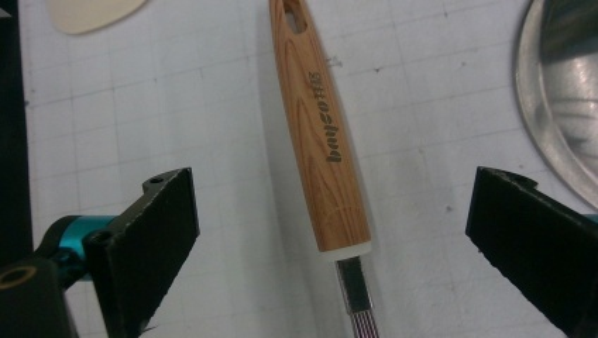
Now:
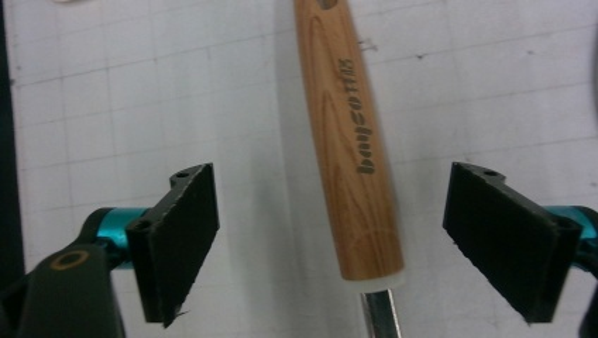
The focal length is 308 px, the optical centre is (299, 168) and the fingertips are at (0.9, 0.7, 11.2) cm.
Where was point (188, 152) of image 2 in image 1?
[185, 157]
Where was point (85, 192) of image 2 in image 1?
[92, 196]
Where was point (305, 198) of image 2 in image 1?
[288, 190]
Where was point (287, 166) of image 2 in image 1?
[271, 164]
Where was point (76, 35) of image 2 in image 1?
[86, 62]
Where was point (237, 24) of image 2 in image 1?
[225, 48]
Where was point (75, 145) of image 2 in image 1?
[83, 156]
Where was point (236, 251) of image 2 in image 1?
[228, 240]
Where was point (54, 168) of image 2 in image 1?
[63, 177]
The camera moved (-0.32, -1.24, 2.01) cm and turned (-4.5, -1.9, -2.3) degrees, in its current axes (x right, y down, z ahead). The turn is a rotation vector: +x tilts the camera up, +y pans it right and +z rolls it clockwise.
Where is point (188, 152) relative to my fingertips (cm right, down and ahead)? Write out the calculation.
Match in image 1: (185, 157)
Lens distortion: small
Without the rotation = (185, 157) rotated by (4.5, 1.9, 2.3) degrees = (197, 129)
Shift in y = 129 - 152 = -23 px
Pixels from centre = 129 - 168 = -39 px
Depth = (focal length × move down - pixels from centre × move ahead) / shift = (308 × (-1.24) - (-39) × 2.01) / (-23) = (-381.92 - (-78.39)) / (-23) = -303.53 / (-23) = 13.2 cm
Right of the camera = (x - centre x) × depth / focal length = (188 - 299) × 13.2 / 308 = -4.8 cm
Down from the camera = (y - centre y) × depth / focal length = (152 - 168) × 13.2 / 308 = -0.7 cm
From the fingertips = (right, down, depth) - fingertips = (-4.8, -0.7, 13.2) - (0.9, 0.7, 11.2) = (-5.7, -1.4, 2.0) cm
Between the fingers? no
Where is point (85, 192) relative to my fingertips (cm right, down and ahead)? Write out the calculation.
Match in image 1: (92, 196)
Lens distortion: small
Without the rotation = (92, 196) rotated by (4.5, 1.9, 2.3) degrees = (107, 163)
Shift in y = 163 - 192 = -29 px
Pixels from centre = 163 - 168 = -5 px
Depth = (focal length × move down - pixels from centre × move ahead) / shift = (308 × (-1.24) - (-5) × 2.01) / (-29) = (-381.92 - (-10.05)) / (-29) = -371.87 / (-29) = 12.8 cm
Right of the camera = (x - centre x) × depth / focal length = (85 - 299) × 12.8 / 308 = -8.9 cm
Down from the camera = (y - centre y) × depth / focal length = (192 - 168) × 12.8 / 308 = 1.0 cm
From the fingertips = (right, down, depth) - fingertips = (-8.9, 1.0, 12.8) - (0.9, 0.7, 11.2) = (-9.8, 0.3, 1.6) cm
Between the fingers? no
